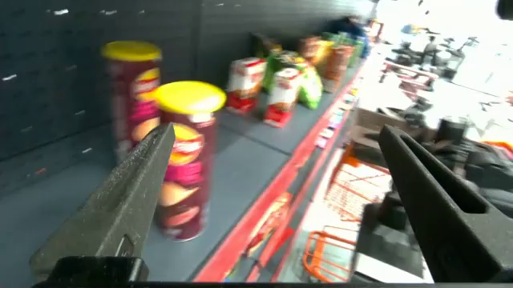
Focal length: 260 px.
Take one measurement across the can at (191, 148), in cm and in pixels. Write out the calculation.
Physical span ≈ 21.8 cm
Edges: (191, 81), (191, 238)
Span in pixels = 238 − 81 = 157 px
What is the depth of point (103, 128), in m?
0.489
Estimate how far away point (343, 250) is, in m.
1.514
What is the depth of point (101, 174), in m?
0.442
